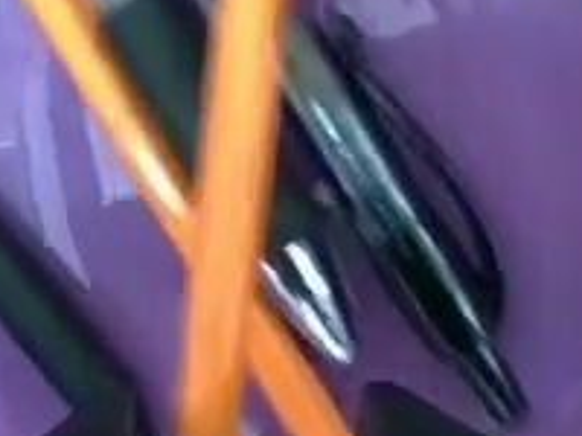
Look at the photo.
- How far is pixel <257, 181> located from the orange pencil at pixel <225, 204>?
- Approx. 0.2 in.
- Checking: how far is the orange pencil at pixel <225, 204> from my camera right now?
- Approx. 4.3 in.
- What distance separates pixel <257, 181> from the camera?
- Approx. 4.4 in.
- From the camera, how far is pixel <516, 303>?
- Approx. 5.0 in.
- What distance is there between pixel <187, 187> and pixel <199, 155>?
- Approx. 0.2 in.
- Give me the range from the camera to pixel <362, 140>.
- Approx. 4.8 in.
